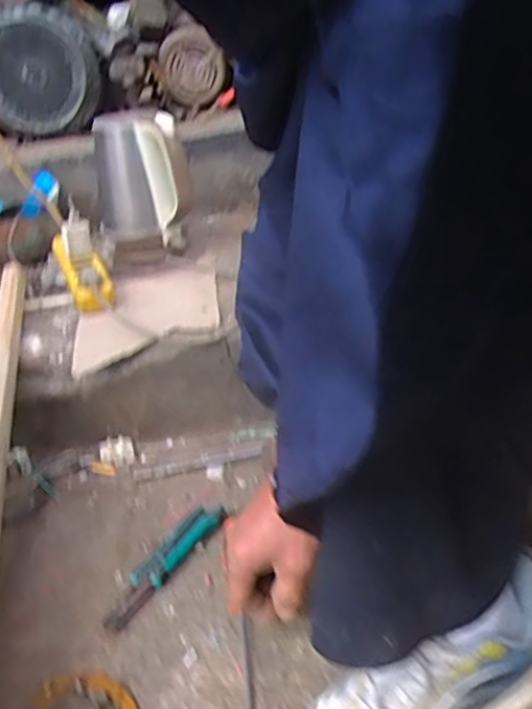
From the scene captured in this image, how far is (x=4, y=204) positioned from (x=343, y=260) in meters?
1.072

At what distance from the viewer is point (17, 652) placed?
56.6cm

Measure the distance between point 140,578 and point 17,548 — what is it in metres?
0.181

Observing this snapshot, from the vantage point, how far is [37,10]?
1.216 meters

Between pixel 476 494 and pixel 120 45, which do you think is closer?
pixel 476 494

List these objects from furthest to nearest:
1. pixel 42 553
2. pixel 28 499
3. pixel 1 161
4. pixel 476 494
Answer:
pixel 1 161 → pixel 28 499 → pixel 42 553 → pixel 476 494

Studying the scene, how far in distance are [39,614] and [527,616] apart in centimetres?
45.8

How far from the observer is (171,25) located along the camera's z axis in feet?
4.747

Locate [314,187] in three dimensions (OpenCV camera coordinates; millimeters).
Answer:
(21, -74, 276)

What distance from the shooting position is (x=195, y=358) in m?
0.828

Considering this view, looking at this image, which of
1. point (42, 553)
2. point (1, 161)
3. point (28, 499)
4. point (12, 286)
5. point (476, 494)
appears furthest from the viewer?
point (1, 161)

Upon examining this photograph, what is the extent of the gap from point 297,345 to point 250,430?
59.6 cm

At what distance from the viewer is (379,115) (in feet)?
0.532

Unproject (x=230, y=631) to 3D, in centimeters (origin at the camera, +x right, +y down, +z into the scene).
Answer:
(-3.3, 25.9, 56.6)

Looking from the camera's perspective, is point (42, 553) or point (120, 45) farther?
point (120, 45)

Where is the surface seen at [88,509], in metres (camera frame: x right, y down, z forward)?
(-0.222, 0.193, 0.757)

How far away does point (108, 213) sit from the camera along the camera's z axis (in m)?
1.053

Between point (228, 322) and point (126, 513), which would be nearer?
point (126, 513)

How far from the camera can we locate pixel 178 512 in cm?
72.5

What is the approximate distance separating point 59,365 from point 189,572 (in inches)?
13.75

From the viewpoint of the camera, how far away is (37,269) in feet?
3.354

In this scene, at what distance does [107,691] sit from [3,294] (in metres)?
0.600

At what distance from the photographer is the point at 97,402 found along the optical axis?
84.2 centimetres
